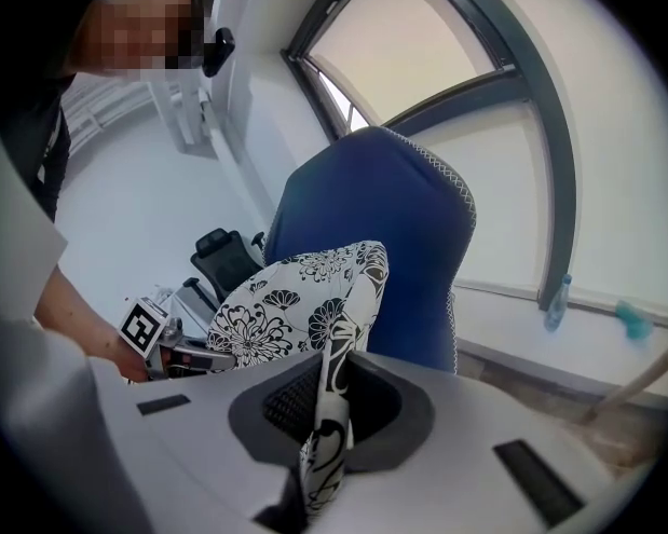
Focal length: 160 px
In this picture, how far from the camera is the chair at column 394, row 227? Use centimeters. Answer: 21
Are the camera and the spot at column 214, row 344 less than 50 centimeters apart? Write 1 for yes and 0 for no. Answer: 1
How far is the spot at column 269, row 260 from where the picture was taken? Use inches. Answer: 16
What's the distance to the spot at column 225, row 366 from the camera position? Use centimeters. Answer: 21
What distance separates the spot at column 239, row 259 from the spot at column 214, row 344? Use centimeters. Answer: 114
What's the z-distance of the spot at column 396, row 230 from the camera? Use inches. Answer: 8
